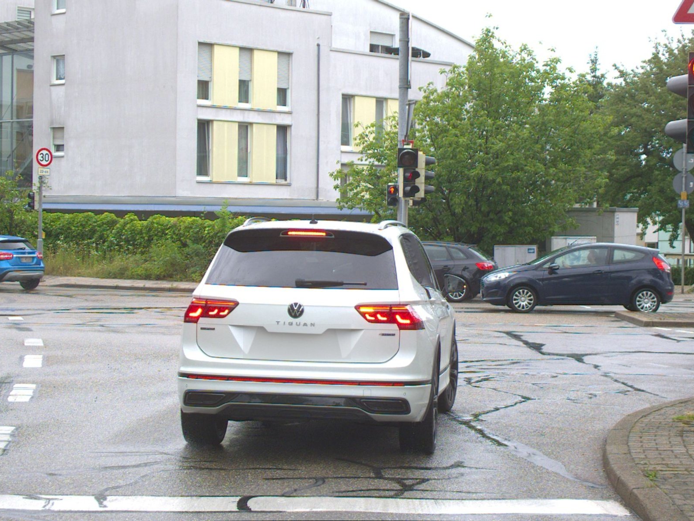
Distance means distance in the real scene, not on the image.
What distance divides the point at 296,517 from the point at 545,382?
8.89 metres

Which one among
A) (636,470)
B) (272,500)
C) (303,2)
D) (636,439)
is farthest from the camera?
(303,2)

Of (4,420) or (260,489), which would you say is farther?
(4,420)

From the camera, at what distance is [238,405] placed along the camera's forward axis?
376 inches

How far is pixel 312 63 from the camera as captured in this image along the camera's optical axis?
57656 millimetres

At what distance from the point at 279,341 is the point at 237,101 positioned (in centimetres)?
4582

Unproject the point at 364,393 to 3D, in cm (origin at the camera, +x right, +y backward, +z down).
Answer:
(11, -951, 84)

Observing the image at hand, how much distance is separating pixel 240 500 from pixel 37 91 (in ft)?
195

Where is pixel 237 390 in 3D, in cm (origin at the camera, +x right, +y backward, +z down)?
(-70, -959, 83)

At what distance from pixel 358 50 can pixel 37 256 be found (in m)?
23.1

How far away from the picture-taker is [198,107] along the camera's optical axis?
176ft

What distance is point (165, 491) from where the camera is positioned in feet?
29.4

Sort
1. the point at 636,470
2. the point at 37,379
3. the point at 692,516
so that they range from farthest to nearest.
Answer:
1. the point at 37,379
2. the point at 636,470
3. the point at 692,516

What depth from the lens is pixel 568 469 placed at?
33.9 ft

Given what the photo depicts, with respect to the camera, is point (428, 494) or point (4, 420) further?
point (4, 420)

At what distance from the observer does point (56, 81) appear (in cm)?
5888

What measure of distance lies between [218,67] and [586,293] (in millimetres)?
27008

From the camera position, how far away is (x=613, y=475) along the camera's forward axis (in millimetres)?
9867

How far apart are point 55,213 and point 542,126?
1819cm

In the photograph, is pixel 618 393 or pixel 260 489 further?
pixel 618 393

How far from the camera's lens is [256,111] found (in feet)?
182

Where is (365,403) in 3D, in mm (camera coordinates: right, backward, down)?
(118, -9492, 905)

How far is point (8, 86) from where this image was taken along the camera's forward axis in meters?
64.9
